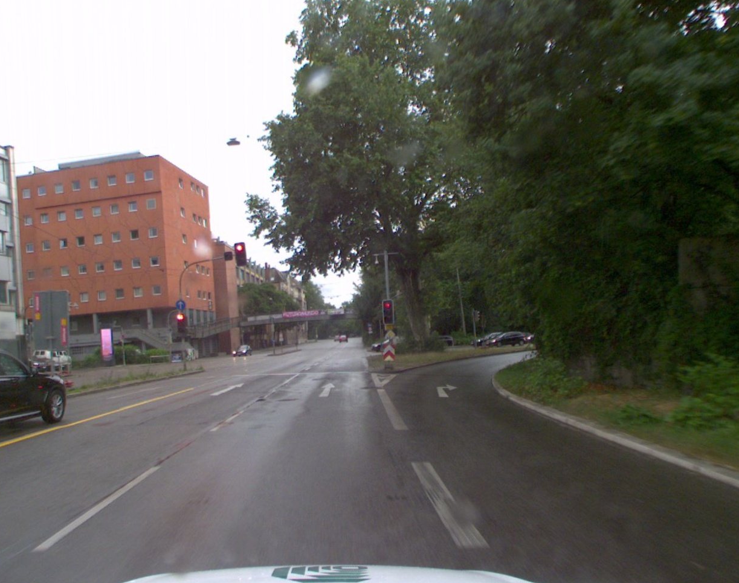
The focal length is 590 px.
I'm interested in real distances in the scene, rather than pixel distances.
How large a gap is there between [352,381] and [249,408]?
8228 millimetres

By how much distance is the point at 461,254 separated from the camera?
73.6ft

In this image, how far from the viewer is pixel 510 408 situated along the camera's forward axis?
43.5 feet

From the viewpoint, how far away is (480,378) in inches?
922

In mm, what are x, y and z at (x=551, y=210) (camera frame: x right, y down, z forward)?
(3504, -1528, 12214)

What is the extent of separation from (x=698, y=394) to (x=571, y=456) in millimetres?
2758

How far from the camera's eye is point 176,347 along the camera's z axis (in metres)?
74.4

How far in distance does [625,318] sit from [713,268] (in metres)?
3.61

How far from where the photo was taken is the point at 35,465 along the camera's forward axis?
7069mm

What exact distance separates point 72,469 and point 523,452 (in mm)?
5786

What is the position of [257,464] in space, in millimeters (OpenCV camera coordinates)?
(-1425, 2128, 7035)

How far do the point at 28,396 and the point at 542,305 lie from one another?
545 inches

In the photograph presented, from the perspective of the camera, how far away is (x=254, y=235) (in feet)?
130

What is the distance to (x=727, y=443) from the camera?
687 cm

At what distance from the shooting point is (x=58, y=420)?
1177 cm

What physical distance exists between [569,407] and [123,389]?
1594 centimetres

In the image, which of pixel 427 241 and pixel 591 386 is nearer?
pixel 591 386

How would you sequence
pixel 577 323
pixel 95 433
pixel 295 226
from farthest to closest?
pixel 295 226 > pixel 577 323 > pixel 95 433

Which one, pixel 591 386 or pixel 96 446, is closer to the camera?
pixel 96 446

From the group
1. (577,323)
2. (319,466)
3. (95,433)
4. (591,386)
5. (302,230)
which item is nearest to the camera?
(319,466)

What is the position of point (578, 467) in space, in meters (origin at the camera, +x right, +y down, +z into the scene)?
(2.36, 2.01, 6.87)

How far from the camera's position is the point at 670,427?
8.04 metres

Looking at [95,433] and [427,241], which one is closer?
[95,433]
